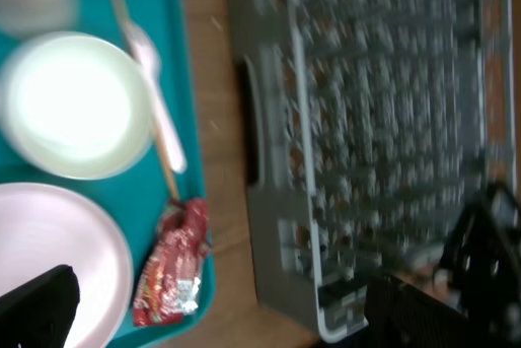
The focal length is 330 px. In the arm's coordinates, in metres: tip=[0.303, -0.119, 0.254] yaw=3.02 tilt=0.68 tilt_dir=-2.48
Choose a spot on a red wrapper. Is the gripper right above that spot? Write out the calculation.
Red wrapper: at (171, 277)
Spot straight below the gripper: (90, 202)
Error right in the picture ≈ 0.080 m
Error up in the picture ≈ -0.082 m
Picture right, in the arm's axes = (cos(yaw), sin(yaw)) = (cos(3.02), sin(3.02)) = (-0.993, 0.121)
Picture up, in the arm's axes = (-sin(yaw), cos(yaw)) = (-0.121, -0.993)
Move = error right * picture right + error up * picture up = 0.080 * (-0.993, 0.121) + (-0.082) * (-0.121, -0.993) = (-0.070, 0.091) m
Goal = tip + move = (0.303, -0.119) + (-0.070, 0.091) = (0.233, -0.028) m
Distance to move = sqrt((-0.070)^2 + 0.091^2) = 0.115 m
Lined up (within 0.02 m)? 0.115 >= 0.02, so no
